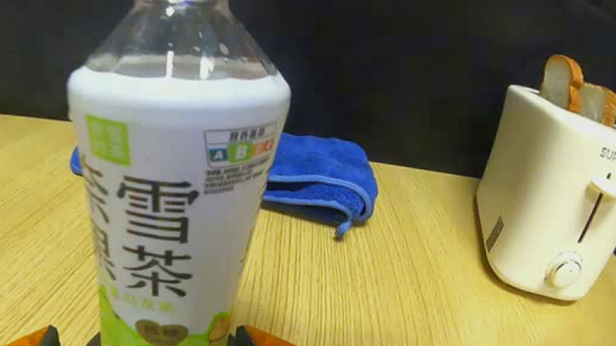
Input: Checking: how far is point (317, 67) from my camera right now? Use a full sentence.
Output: From the lens, point (317, 67) is about 446 mm away.
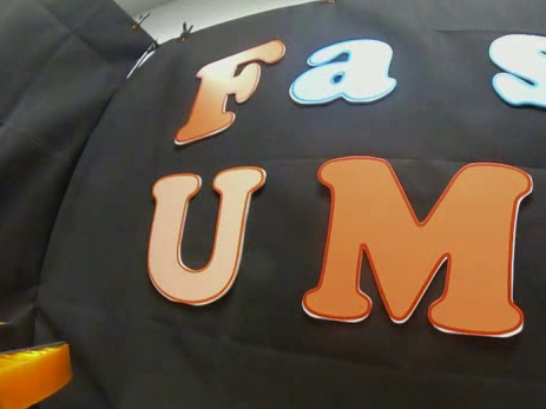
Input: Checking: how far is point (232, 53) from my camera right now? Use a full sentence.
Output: From the lens, point (232, 53) is about 948 mm away.
